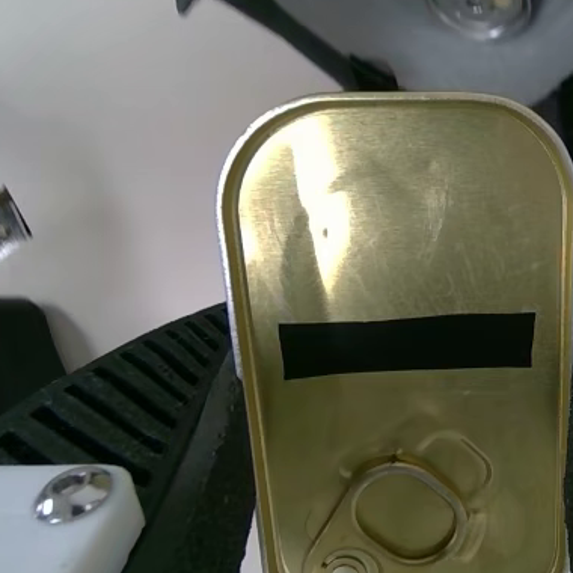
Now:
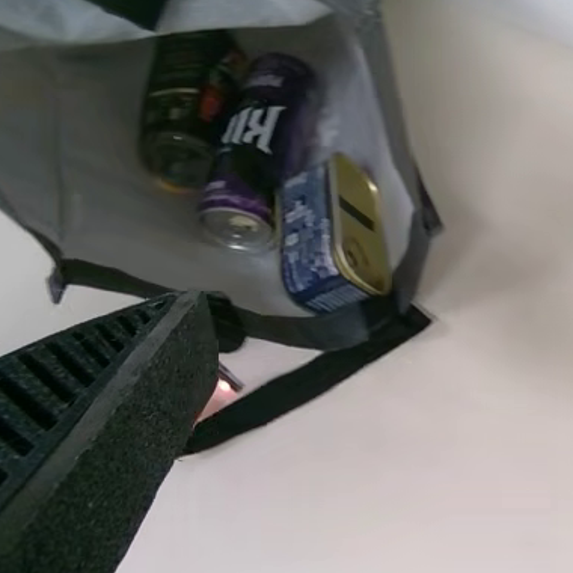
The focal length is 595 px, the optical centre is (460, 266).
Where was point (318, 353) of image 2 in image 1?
hidden
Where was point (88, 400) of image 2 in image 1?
on the gripper
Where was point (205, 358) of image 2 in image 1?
on the gripper
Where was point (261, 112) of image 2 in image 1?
out of view
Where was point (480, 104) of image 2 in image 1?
out of view
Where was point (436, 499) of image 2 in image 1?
out of view
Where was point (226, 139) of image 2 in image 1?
out of view
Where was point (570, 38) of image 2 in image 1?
out of view
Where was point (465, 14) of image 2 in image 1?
out of view
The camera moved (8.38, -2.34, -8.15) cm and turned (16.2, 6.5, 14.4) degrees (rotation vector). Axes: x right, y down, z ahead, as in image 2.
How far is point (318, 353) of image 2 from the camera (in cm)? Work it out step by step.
Same point in image 1: hidden, so can't triangulate
Estimated depth ~ 38.4 cm
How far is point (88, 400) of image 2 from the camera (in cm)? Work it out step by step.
Same point in image 1: it moves with the camera, so can't triangulate
Estimated depth ~ 8.0 cm
